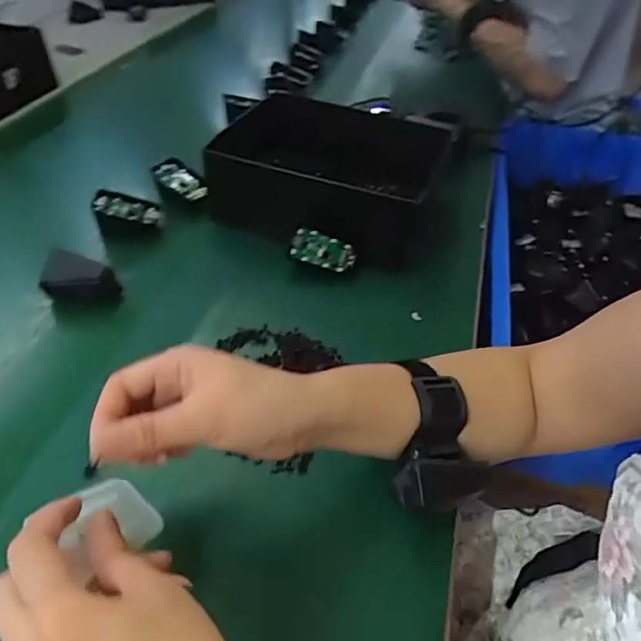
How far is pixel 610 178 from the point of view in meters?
0.874

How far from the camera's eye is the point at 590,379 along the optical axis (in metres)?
0.353

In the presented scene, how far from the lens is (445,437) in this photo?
0.345 meters

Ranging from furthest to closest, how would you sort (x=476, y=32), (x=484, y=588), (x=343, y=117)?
(x=476, y=32), (x=343, y=117), (x=484, y=588)

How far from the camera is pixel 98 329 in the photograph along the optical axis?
507 mm

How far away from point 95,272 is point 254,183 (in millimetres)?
212

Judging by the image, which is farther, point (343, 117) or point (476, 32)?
point (476, 32)

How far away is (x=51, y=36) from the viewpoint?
1043mm

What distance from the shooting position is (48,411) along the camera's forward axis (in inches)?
17.90

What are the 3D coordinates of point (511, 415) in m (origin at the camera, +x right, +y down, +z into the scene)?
(0.132, 0.066, 0.368)

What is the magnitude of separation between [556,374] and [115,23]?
983mm

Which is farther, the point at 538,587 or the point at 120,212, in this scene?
the point at 120,212

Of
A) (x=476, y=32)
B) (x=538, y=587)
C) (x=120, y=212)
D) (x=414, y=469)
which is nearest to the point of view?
(x=414, y=469)

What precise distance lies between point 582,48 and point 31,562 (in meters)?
0.856

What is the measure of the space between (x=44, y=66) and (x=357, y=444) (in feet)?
2.604

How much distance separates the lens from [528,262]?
778 millimetres

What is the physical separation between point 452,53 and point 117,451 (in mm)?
907

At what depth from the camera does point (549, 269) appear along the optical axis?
761 millimetres

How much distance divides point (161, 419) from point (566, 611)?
0.950ft

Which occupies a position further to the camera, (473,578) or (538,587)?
(473,578)

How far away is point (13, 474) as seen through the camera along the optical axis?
1.369 feet

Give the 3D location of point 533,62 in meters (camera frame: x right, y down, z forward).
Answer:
(0.289, -0.351, 0.720)

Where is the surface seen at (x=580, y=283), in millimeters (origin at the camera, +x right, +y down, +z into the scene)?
(356, -51, 726)
